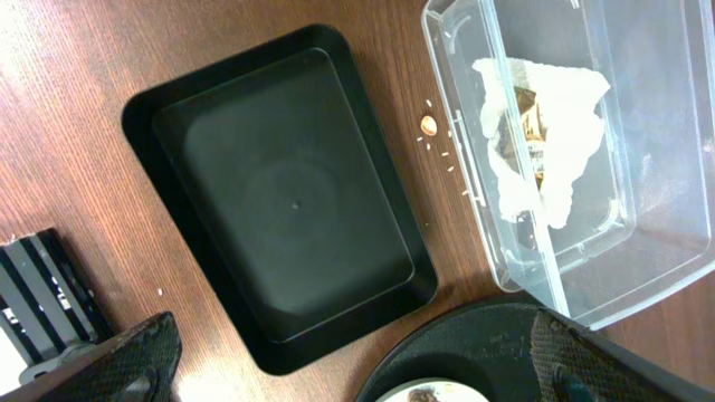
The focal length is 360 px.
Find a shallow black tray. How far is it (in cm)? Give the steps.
Location: (254, 134)
Endpoints: (225, 61), (338, 346)
Size in pixels = √((338 - 225)² + (346 - 61)²) = 307 px
Actual size ≈ 28.2 cm
Distance from the camera = focal length · actual size / size in pixels = 360 · 28.2 / 307 = 33.1 cm
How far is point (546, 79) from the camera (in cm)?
36.3
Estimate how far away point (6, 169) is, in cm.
29.6
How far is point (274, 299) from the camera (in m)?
0.361
